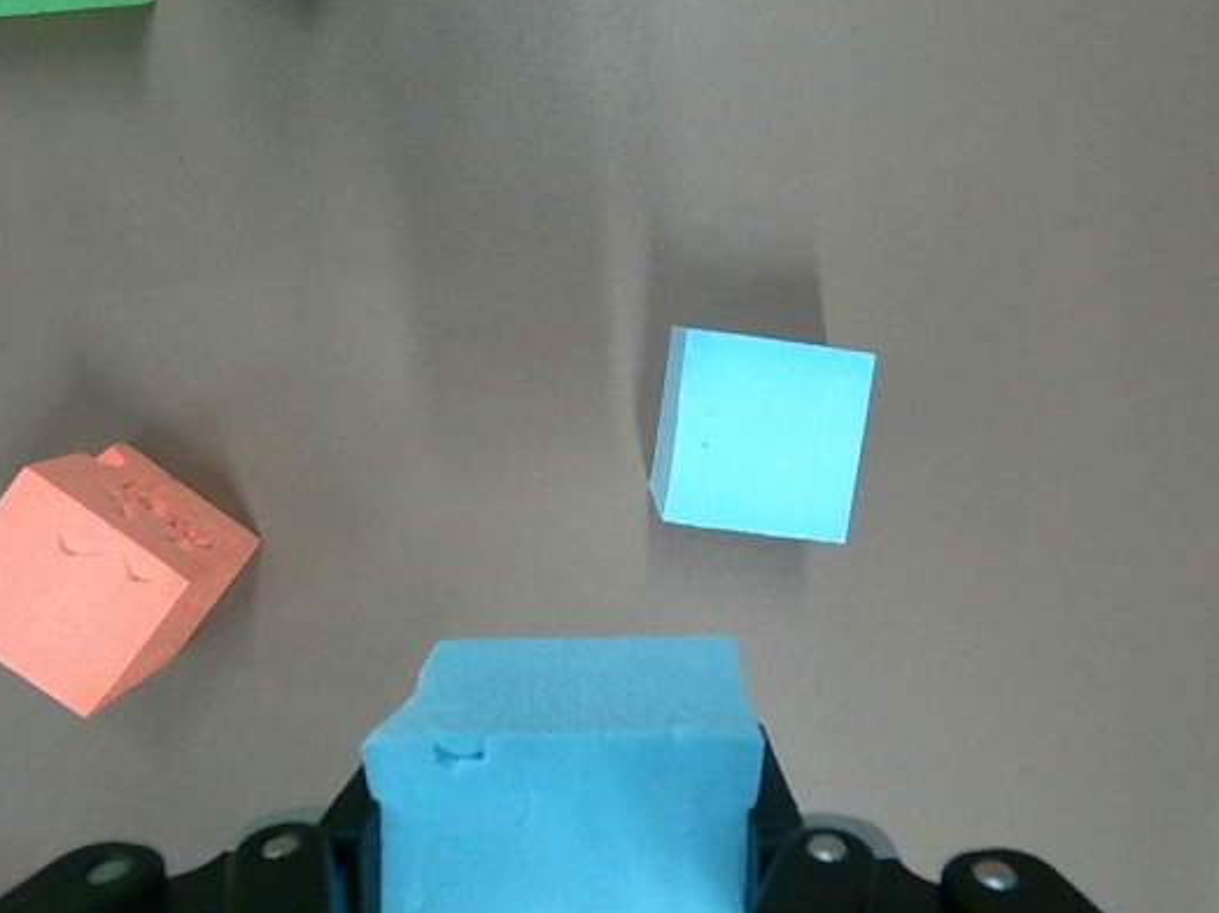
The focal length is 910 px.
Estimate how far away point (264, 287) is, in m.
0.328
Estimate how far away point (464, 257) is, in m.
0.329
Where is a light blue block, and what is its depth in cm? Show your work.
Location: (560, 816)
Opposite edges: (381, 825), (756, 825)
Size in the image = 756 - 381 = 375 px
Physical size ≈ 5.4 cm
Depth = focal length × physical size / size in the image = 910 × 5.4 / 375 = 13.1 cm
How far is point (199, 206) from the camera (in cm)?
32.2
